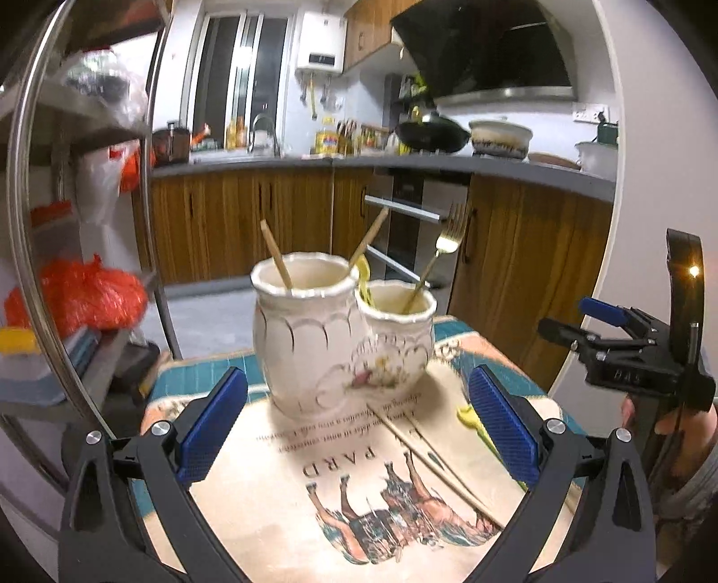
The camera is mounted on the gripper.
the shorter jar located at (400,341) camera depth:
9.1 in.
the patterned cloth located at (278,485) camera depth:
6.6 in.
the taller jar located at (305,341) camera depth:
7.4 in.
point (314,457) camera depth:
7.7 in.
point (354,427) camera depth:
9.1 in.
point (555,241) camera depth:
17.9 in.
